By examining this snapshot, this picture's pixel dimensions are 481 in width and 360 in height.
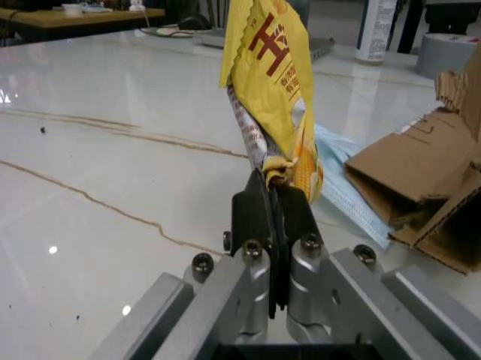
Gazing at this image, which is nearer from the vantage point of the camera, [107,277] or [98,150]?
[107,277]

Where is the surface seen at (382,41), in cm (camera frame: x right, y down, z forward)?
(27.6, -20.3, 46.5)

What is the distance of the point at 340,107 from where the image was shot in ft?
1.026

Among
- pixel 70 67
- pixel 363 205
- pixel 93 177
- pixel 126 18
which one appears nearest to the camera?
pixel 363 205

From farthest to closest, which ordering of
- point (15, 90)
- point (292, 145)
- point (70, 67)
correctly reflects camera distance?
point (70, 67) → point (15, 90) → point (292, 145)

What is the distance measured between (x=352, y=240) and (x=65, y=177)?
21.9 centimetres

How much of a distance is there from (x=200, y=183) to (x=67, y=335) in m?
0.109

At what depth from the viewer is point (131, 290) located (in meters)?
0.127

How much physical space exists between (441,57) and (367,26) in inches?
5.06

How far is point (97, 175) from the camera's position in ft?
0.662

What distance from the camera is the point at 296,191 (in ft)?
0.384

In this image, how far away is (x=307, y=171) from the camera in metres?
0.127

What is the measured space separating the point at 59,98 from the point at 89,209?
233 mm

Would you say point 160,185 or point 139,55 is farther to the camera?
point 139,55

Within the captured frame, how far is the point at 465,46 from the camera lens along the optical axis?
0.383 meters

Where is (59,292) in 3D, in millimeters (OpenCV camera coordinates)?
(-93, 43, 126)

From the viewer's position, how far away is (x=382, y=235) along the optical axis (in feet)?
0.496

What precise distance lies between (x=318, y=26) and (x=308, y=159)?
234.8cm

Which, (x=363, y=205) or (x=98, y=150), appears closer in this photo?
(x=363, y=205)

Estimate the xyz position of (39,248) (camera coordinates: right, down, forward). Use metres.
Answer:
(-0.120, 0.030, 0.146)

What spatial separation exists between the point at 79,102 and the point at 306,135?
31.9 centimetres

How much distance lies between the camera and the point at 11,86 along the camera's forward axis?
36.2 cm

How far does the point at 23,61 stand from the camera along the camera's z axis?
47.2 cm
